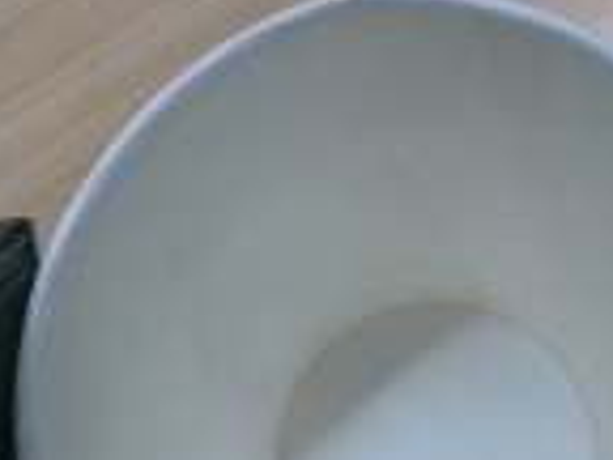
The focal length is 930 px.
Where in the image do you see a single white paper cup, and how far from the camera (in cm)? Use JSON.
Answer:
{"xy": [415, 411], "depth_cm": 15.7}

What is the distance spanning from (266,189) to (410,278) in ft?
0.178

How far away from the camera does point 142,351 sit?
0.354 ft

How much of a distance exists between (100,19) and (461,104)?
115 millimetres

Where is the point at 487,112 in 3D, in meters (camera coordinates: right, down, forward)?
(0.021, -0.013, 0.106)

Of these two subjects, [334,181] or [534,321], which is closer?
[334,181]

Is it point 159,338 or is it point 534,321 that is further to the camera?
point 534,321

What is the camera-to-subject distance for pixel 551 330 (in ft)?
0.488

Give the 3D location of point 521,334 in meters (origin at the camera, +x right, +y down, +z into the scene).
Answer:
(0.037, 0.018, 0.158)

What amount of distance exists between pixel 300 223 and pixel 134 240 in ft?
0.092

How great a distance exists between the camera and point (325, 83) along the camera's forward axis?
0.310ft

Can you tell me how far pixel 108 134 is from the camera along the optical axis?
0.189 metres

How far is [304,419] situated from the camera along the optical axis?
0.161m

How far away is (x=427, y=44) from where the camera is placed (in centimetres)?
9.8

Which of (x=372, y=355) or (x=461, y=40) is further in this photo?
(x=372, y=355)

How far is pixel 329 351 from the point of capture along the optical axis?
6.42 inches

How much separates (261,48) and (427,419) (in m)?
0.088

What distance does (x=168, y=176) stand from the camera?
9.2cm
